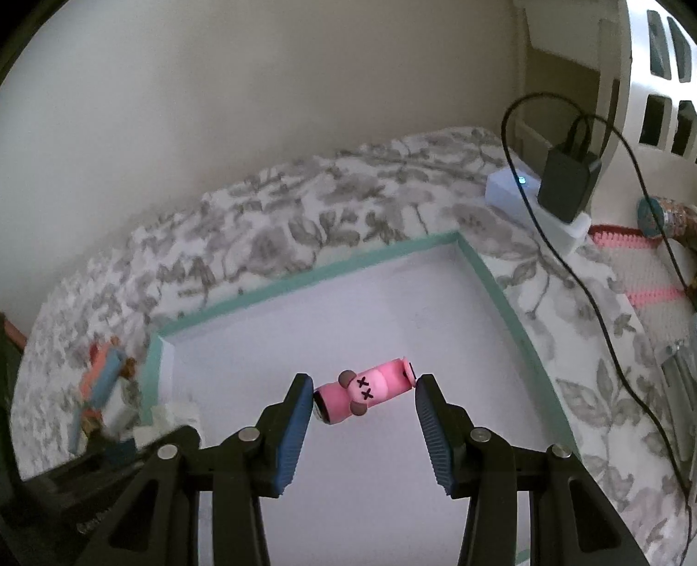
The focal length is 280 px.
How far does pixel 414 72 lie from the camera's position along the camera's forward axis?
1.173ft

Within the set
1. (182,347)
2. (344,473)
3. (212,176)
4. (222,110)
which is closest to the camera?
(344,473)

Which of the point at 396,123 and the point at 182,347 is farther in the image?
the point at 396,123

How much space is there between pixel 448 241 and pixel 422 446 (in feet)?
0.509

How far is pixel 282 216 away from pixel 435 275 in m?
0.195

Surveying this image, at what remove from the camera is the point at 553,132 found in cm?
34.8

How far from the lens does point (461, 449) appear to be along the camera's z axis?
0.216ft

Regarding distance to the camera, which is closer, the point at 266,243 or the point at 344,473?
the point at 344,473

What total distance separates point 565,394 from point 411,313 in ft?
0.436

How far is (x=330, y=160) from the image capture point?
1.289 feet

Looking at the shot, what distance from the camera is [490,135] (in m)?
0.373

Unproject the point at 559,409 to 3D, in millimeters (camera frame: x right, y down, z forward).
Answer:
(122, 71, 118)

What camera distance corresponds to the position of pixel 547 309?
18.5cm

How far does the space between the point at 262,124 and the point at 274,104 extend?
0.040 meters

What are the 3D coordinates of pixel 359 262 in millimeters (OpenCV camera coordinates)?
(9, -16, 222)

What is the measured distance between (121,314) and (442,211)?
0.431 meters

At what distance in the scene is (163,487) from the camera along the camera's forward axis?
47 millimetres

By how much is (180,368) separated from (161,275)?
167mm

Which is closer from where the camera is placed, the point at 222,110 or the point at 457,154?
the point at 457,154

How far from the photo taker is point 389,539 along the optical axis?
115 mm

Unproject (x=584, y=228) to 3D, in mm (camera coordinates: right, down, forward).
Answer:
(218, -57, 194)

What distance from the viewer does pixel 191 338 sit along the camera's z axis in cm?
23.9

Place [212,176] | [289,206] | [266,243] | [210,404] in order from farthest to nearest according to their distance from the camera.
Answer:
[212,176] → [289,206] → [266,243] → [210,404]
